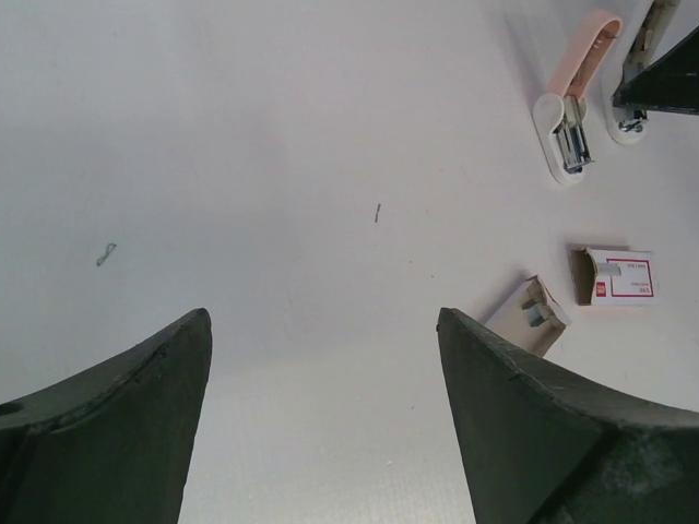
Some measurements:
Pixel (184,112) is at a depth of 24 cm.
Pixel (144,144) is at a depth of 23 cm.
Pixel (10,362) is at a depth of 19 cm.
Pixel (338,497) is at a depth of 23 cm.
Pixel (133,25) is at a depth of 24 cm.
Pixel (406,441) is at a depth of 25 cm.
